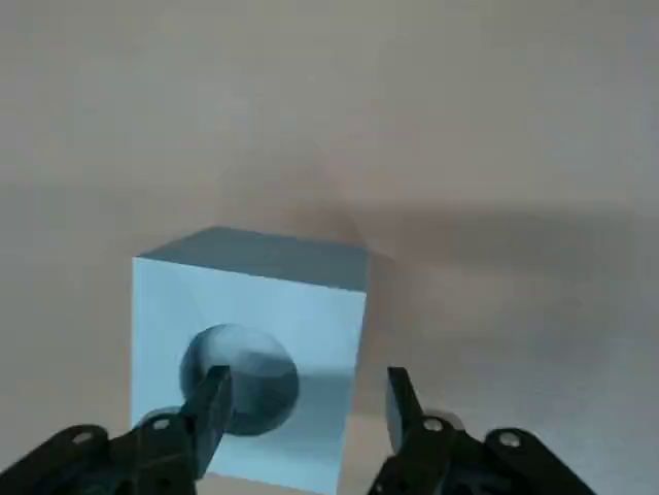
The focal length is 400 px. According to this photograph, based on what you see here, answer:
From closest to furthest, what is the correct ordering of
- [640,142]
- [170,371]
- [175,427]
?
[175,427] → [170,371] → [640,142]

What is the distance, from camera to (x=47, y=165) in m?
0.225

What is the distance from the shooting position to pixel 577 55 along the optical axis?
7.41 inches

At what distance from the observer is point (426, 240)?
213 mm

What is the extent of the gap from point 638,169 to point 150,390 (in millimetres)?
249

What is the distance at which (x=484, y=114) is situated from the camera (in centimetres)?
19.8

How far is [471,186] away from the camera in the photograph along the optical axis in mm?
205

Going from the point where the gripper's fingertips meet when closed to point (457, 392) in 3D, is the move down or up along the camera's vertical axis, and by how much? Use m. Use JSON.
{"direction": "down", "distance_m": 0.029}

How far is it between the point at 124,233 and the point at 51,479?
0.166 metres

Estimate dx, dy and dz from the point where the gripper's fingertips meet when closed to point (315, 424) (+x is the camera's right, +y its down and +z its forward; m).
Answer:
(0.002, 0.017, 0.001)

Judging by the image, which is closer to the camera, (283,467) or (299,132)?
(283,467)

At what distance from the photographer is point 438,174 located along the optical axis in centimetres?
20.6

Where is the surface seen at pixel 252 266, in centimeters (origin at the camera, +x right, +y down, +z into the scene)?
(-3.1, 0.5, 15.9)

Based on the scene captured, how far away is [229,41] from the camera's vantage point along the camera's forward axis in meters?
0.202

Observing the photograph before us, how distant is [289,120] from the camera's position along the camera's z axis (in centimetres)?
20.7

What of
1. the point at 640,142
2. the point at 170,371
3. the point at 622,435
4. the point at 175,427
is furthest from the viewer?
the point at 622,435

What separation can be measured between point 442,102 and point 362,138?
43 millimetres

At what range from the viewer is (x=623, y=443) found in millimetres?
225

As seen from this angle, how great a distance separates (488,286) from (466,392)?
64 millimetres

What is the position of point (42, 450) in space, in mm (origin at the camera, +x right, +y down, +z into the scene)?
(-69, 47, 95)

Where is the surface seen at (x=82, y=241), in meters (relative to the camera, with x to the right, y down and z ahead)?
(-0.146, -0.007, 0.233)

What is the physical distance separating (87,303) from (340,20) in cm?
21.6

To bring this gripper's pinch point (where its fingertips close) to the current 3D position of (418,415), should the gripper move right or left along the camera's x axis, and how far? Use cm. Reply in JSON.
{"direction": "right", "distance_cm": 3.2}

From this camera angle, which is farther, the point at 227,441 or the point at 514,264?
the point at 514,264

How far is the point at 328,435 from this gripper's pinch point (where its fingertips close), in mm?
23

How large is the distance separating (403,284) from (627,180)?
0.402 ft

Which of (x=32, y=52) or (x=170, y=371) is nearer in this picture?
(x=170, y=371)
